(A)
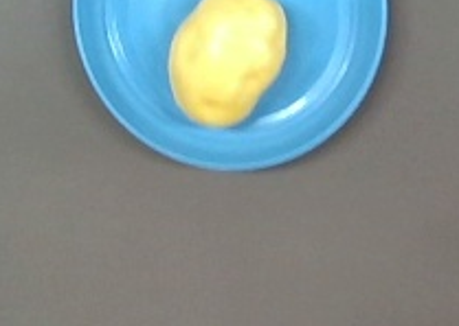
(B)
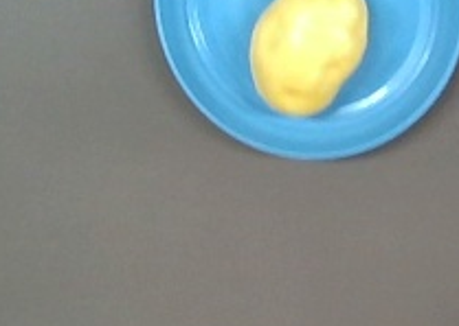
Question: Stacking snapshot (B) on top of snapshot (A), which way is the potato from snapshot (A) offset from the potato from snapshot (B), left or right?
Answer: Left

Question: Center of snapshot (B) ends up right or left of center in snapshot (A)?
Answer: Left

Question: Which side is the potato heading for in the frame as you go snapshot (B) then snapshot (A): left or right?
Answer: Left

